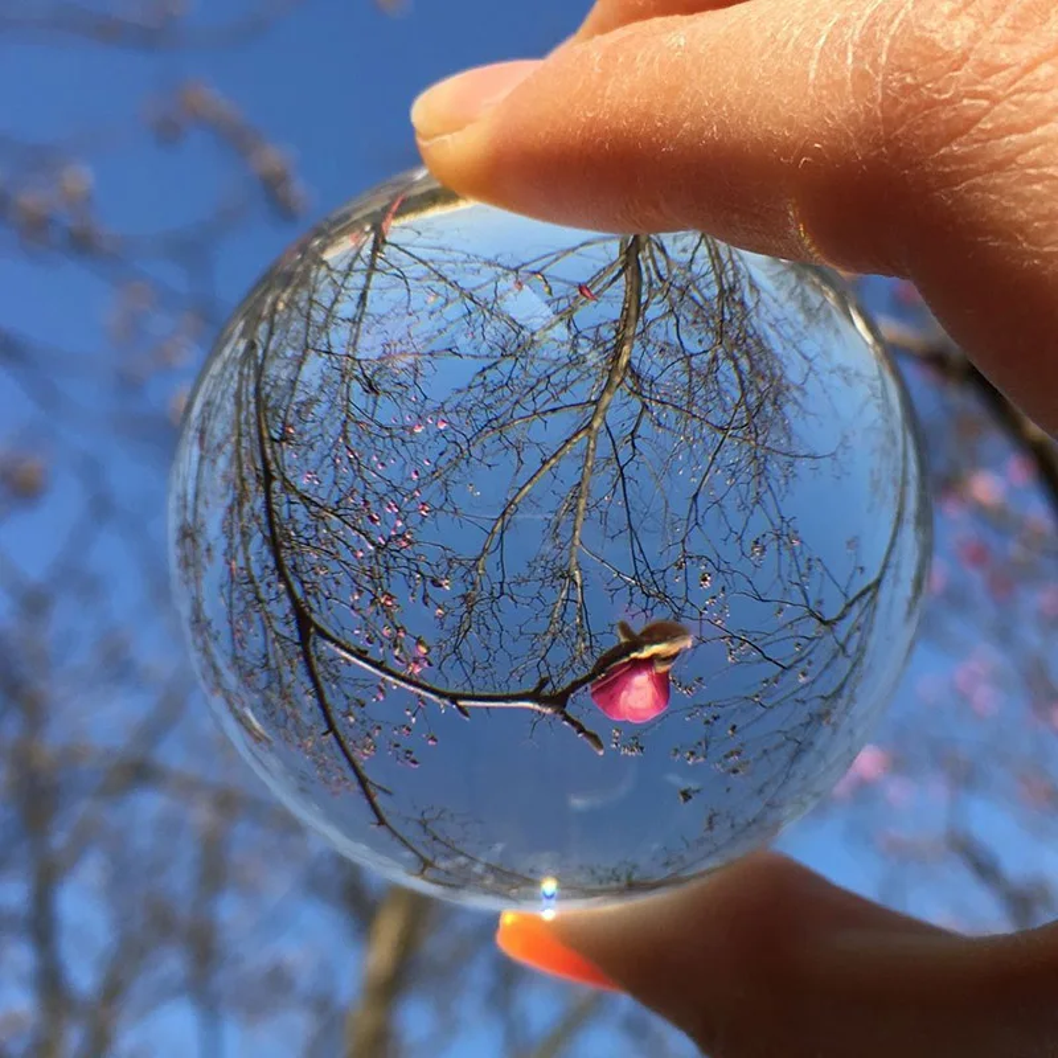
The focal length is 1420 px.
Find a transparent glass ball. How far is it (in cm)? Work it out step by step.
Pixel: (546, 542)
Edge pixels: (176, 468), (911, 622)
Size in the image = √((911 − 176)² + (622 − 468)²) = 751 px
Actual size ≈ 6.0 cm
Distance = focal length × actual size ÷ size in the image = 1420 × 6.0 ÷ 751 = 11.3 cm
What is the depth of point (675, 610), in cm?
10.9
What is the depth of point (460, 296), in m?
0.11
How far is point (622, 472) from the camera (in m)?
0.11
